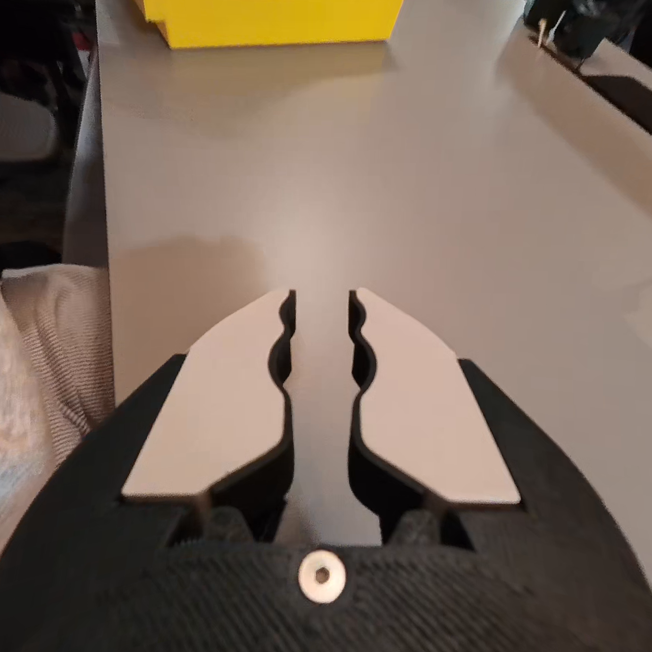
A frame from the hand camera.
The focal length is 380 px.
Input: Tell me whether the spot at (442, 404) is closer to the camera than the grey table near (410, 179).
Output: Yes.
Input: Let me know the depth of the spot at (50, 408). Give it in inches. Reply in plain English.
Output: In camera coordinates, the spot at (50, 408) has a depth of 8.9 in.
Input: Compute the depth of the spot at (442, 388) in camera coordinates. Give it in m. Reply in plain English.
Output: The z-distance from the camera to the spot at (442, 388) is 0.088 m.
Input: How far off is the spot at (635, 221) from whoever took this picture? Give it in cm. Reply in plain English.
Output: The camera sees the spot at (635, 221) at a depth of 33.8 cm.
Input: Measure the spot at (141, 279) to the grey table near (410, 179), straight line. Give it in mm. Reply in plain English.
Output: The estimated distance from the grey table near (410, 179) to the spot at (141, 279) is 224 mm.
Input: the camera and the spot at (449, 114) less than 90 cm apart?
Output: Yes.
